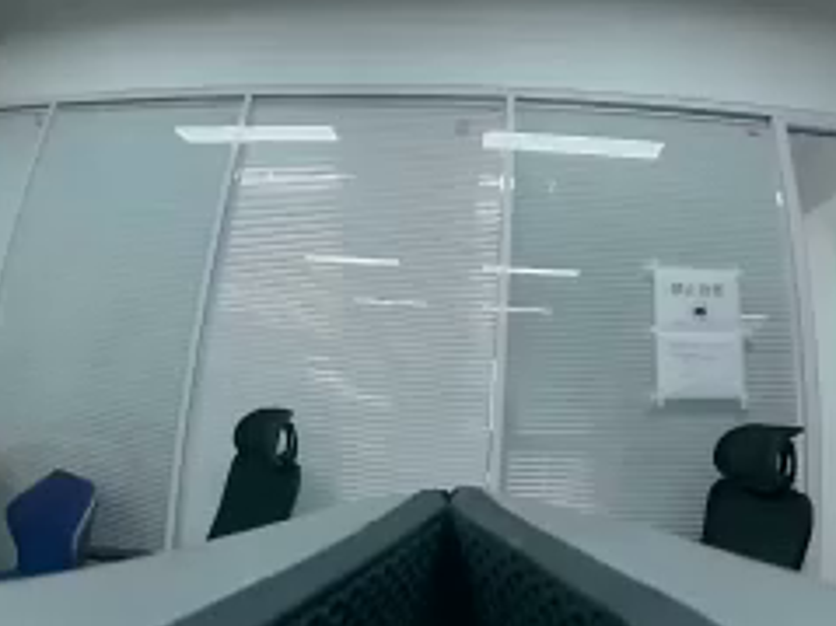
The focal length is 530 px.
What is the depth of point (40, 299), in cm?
188.0
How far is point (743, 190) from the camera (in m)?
1.833
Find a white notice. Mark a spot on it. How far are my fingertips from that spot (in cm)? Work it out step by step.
Where the fingertips would meet: at (424, 489), depth ≈ 10.7 cm
White notice: at (697, 340), depth ≈ 168.0 cm
Forward = object depth − fingertip depth = 168.0 − 10.7 = 157.3 cm
Right of the fingertips ≈ 82.0 cm
Down from the fingertips ≈ 28.5 cm
Straight-line distance = √(forward² + right² + down²) = √(157.3² + 82.0² + 28.5²) = 179.7 cm
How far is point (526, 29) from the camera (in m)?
2.085
